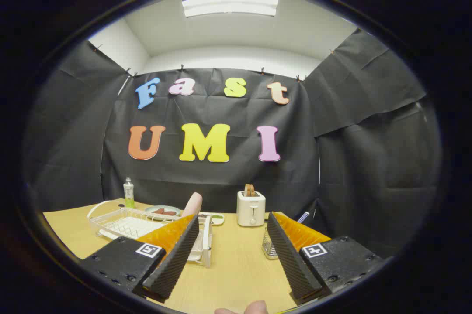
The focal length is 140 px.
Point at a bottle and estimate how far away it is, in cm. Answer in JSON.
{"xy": [128, 192], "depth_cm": 58.4}
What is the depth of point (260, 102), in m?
1.079
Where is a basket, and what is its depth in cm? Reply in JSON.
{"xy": [269, 249], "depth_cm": 30.7}
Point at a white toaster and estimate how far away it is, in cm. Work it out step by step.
Pixel: (251, 208)
Opposite edges: (236, 208), (265, 209)
Size in pixels = √((265 - 236)² + (209 - 208)²) = 29 px
Real size ≈ 12.9 cm
Depth = focal length × real size / size in pixels = 140 × 12.9 / 29 = 62.3 cm
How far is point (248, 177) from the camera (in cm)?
97.1
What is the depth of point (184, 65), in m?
1.063
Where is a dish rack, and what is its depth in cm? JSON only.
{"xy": [126, 223], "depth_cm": 39.4}
